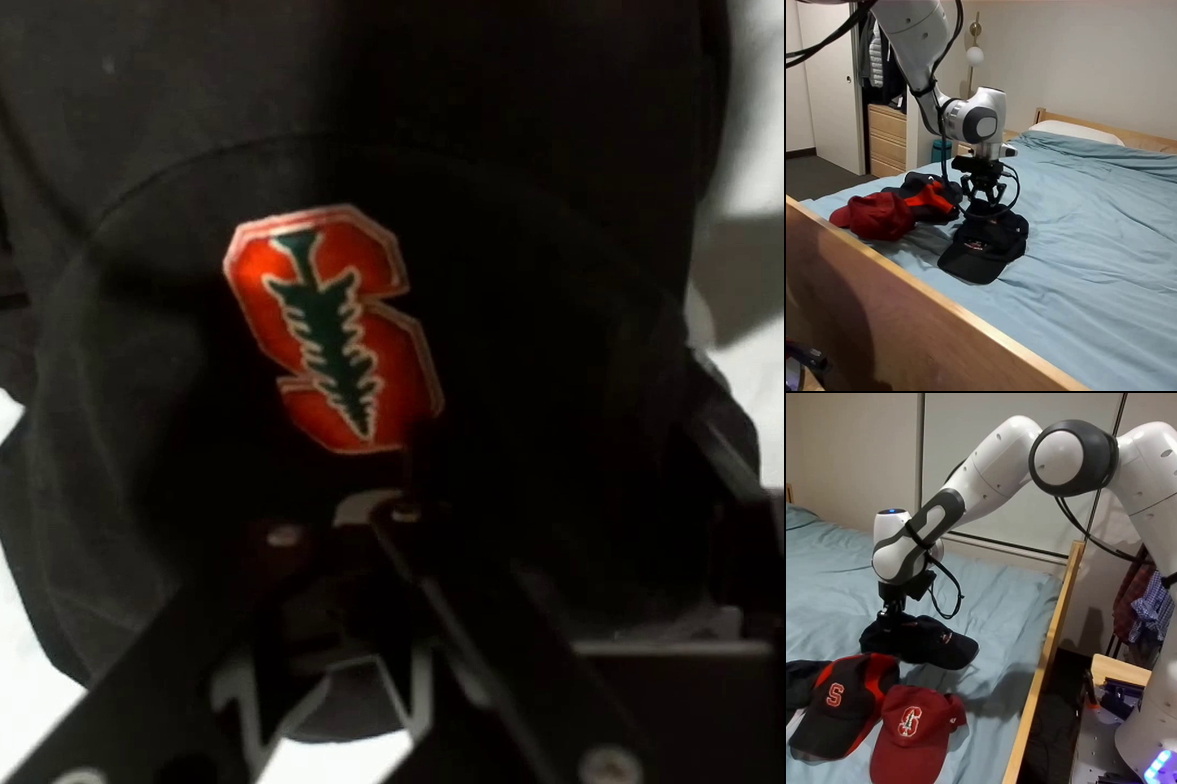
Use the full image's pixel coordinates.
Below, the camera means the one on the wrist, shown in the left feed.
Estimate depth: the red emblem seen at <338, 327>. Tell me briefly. Looking through the camera, the red emblem seen at <338, 327> is about 140 millimeters away.
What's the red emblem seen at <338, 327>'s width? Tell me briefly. The estimated width of the red emblem seen at <338, 327> is 26 millimeters.
